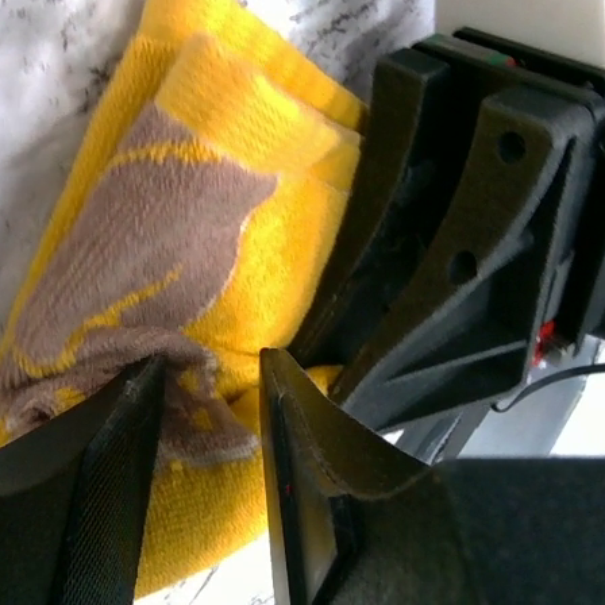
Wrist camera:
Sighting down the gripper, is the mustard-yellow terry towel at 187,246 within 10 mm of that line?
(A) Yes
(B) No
(B)
